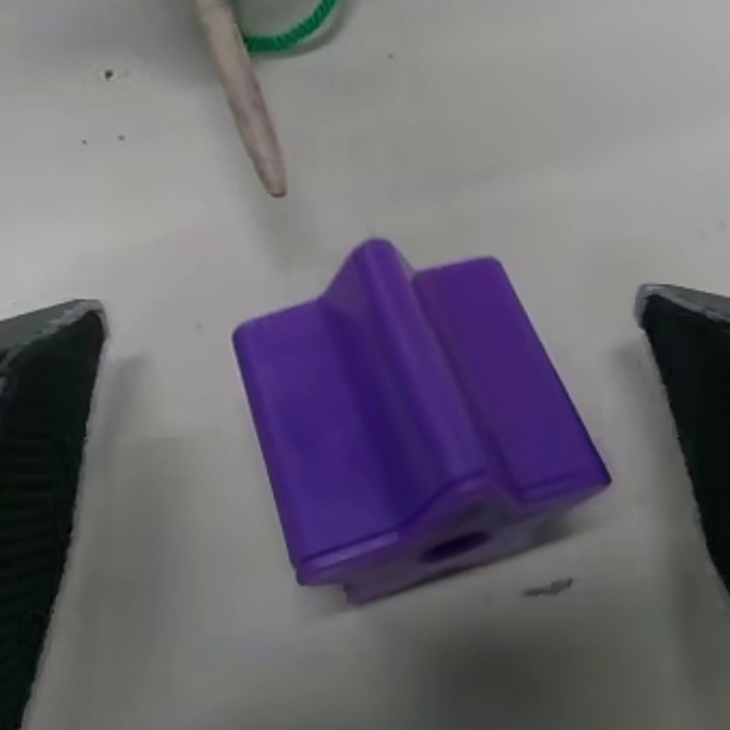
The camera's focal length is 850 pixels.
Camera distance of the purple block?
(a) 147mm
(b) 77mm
b
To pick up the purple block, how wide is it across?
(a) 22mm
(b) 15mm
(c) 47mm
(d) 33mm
d
